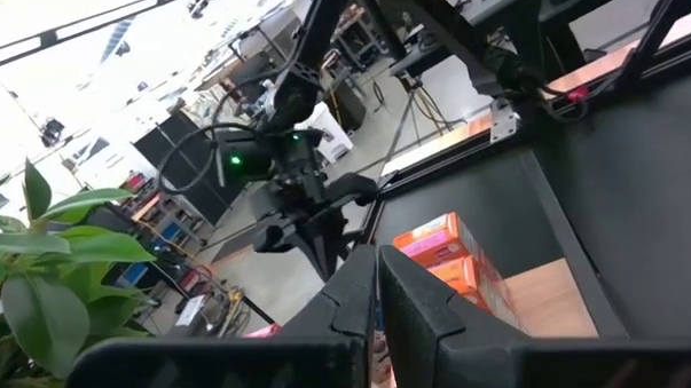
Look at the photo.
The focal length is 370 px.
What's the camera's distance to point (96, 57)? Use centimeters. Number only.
459
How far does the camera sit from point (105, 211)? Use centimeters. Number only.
305
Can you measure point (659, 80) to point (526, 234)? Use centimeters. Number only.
33
